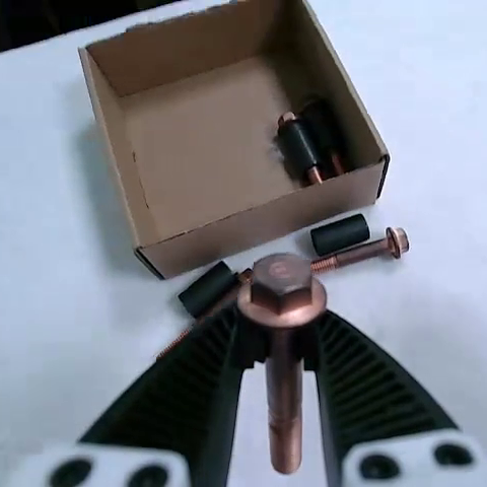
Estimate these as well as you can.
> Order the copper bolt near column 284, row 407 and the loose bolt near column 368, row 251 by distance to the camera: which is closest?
That would be the copper bolt.
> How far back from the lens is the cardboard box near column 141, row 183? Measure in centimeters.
31.6 centimeters from the camera.
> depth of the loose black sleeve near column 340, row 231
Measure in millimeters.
Somewhere near 282 millimeters.
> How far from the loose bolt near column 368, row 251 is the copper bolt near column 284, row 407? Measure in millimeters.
About 159 millimeters, straight-line.
